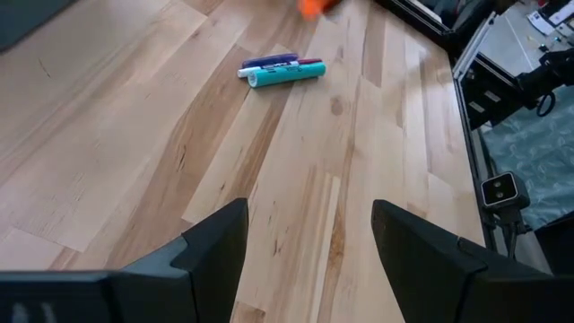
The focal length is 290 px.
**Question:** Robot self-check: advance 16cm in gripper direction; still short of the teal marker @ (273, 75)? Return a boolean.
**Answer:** True

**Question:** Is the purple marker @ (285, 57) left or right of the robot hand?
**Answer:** Left

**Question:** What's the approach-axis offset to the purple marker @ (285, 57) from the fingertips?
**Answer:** 11.8in

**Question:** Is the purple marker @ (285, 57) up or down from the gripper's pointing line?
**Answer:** Up

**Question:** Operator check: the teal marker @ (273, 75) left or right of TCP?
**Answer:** Left

